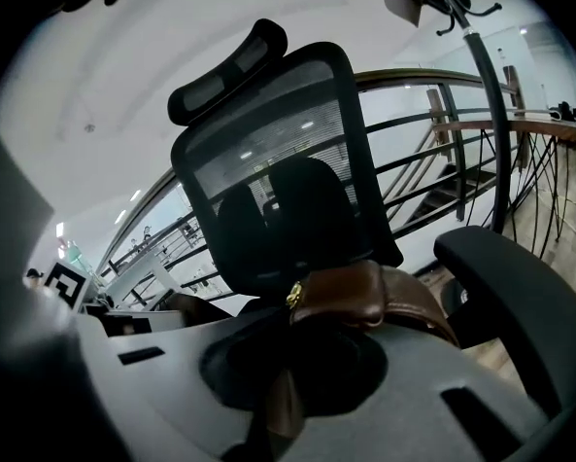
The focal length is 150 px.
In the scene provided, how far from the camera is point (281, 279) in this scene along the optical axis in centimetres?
34.3

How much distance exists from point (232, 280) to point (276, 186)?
0.28 m

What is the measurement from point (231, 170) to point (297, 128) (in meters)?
0.17

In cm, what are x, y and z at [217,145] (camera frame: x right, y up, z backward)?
(-17.6, 21.1, -31.6)

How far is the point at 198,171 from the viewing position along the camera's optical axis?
0.35m

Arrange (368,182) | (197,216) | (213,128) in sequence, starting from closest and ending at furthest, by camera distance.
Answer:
(368,182)
(213,128)
(197,216)

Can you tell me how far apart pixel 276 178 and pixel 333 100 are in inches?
7.42

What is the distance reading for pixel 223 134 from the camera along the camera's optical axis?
0.998 feet

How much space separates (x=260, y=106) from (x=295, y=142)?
0.405 ft

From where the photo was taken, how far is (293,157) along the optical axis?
0.877 ft

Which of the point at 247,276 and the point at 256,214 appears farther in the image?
the point at 247,276

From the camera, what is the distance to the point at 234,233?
13.83 inches

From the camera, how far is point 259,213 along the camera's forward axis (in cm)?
31.8

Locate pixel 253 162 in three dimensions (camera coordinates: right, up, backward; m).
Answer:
(-0.076, 0.147, -0.298)

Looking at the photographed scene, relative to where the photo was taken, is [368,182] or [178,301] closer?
[178,301]

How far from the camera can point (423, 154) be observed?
49.7 cm

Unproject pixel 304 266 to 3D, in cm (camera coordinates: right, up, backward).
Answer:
(3.6, -8.0, -31.7)

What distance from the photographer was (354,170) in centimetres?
23.5

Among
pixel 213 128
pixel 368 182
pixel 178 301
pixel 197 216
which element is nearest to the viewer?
pixel 178 301

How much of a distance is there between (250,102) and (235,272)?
1.381 feet

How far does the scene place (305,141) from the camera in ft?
0.83

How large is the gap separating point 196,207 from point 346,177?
384 mm

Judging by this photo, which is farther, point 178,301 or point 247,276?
point 247,276
